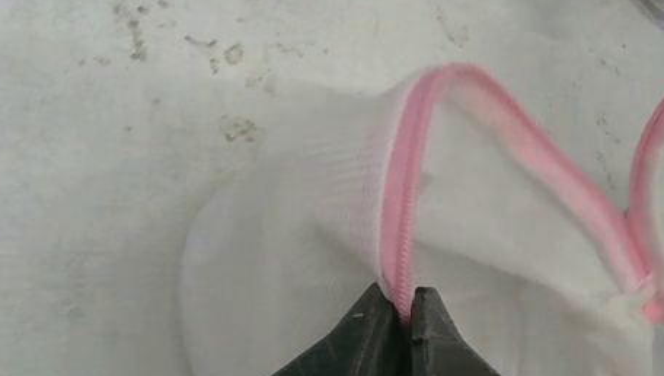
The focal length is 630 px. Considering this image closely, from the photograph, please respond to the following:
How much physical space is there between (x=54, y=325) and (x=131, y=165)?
0.060 metres

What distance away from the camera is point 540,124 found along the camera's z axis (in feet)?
1.256

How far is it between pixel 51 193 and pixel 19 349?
50mm

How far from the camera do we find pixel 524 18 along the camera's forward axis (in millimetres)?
397

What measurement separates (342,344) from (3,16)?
0.183 meters

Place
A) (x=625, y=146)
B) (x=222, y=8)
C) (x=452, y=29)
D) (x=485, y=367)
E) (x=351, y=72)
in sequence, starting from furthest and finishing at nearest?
1. (x=625, y=146)
2. (x=452, y=29)
3. (x=351, y=72)
4. (x=222, y=8)
5. (x=485, y=367)

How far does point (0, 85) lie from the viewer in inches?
8.70

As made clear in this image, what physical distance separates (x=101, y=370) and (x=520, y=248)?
0.150 meters

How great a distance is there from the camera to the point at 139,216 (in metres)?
0.235

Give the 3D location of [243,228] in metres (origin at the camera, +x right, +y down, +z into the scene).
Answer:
(-0.033, 0.016, 0.250)

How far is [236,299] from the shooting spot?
0.242 meters

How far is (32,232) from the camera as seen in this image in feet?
0.707

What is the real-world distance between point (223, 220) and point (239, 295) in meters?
0.029

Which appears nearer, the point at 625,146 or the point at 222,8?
the point at 222,8

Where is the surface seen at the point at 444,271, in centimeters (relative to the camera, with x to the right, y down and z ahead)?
(4.3, 3.1, 23.1)

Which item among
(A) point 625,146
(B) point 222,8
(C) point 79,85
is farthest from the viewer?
(A) point 625,146

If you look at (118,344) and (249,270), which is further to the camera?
(249,270)

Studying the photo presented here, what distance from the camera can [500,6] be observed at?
385 millimetres

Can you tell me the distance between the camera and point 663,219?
23.2cm

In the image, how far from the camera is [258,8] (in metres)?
0.284

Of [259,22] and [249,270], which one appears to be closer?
[249,270]

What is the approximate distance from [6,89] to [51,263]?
0.058 meters

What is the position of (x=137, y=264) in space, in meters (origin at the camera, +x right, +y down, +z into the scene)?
(-0.066, 0.027, 0.231)
